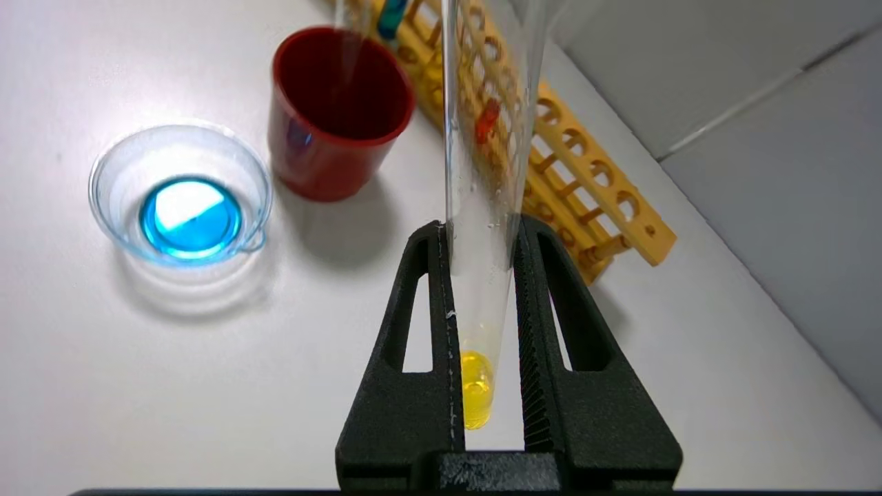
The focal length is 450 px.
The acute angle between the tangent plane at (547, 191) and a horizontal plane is 2°.
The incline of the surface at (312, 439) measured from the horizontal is 0°.
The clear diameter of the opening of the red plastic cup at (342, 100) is 0.073 m.
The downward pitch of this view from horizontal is 58°.
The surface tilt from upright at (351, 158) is 7°.
